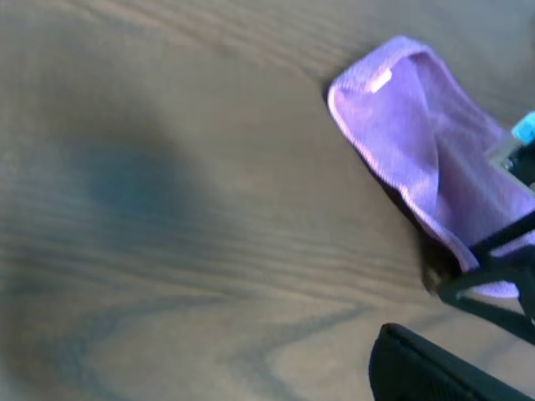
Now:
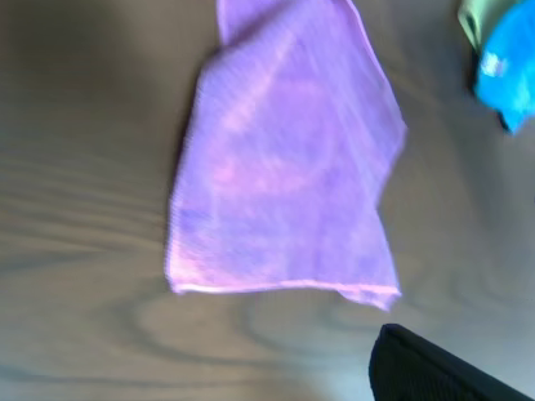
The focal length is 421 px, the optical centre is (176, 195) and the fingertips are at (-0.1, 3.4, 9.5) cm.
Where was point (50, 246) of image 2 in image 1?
[175, 291]
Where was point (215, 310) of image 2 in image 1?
[350, 361]
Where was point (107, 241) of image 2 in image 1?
[233, 287]
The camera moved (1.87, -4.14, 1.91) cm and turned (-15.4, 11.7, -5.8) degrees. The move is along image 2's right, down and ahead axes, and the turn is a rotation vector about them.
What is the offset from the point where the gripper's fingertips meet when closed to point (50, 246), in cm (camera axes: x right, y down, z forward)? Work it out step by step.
In image 1: (175, 291)
Lens distortion: small
Corrected for the turn = (175, 291) rotated by (15.4, -11.7, 5.8) degrees = (84, 172)
Shift in y = 172 − 246 = -74 px
Pixels from centre = 172 − 195 = -23 px
Depth = (focal length × move down − pixels from centre × move ahead) ÷ shift = (421 × (-4.14) − (-23) × 1.91) ÷ (-74) = (-1742.94 − (-43.93)) ÷ (-74) = -1699.01 ÷ (-74) = 23.0 cm
Right of the camera = (x − centre x) × depth ÷ focal length = (50 − 176) × 23.0 ÷ 421 = -6.9 cm
Down from the camera = (y − centre y) × depth ÷ focal length = (246 − 195) × 23.0 ÷ 421 = 2.8 cm
From the fingertips = (right, down, depth) − fingertips = (-6.9, 2.8, 23.0) − (-0.1, 3.4, 9.5) = (-6.8, -0.6, 13.5) cm
Between the fingers? no
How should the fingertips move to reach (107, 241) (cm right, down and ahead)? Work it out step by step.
In image 1: (233, 287)
Lens distortion: small
Corrected for the turn = (233, 287) rotated by (15.4, -11.7, 5.8) degrees = (142, 173)
Shift in y = 173 − 241 = -68 px
Pixels from centre = 173 − 195 = -22 px
Depth = (focal length × move down − pixels from centre × move ahead) ÷ shift = (421 × (-4.14) − (-22) × 1.91) ÷ (-68) = (-1742.94 − (-42.02)) ÷ (-68) = -1700.92 ÷ (-68) = 25.0 cm
Right of the camera = (x − centre x) × depth ÷ focal length = (107 − 176) × 25.0 ÷ 421 = -4.1 cm
Down from the camera = (y − centre y) × depth ÷ focal length = (241 − 195) × 25.0 ÷ 421 = 2.7 cm
From the fingertips = (right, down, depth) − fingertips = (-4.1, 2.7, 25.0) − (-0.1, 3.4, 9.5) = (-4.0, -0.7, 15.5) cm
Between the fingers? no
